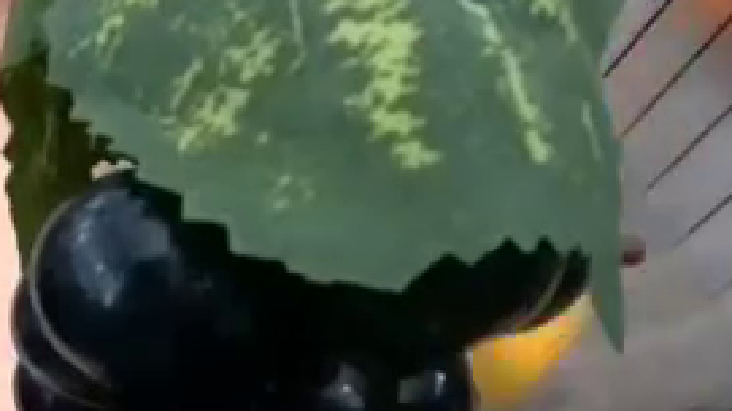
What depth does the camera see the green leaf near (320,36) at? 8.2 cm
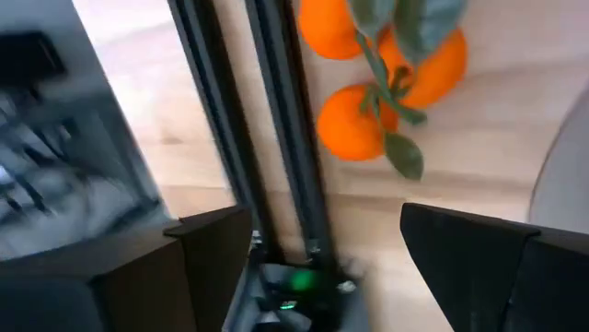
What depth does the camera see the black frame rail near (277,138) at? 21.2 cm
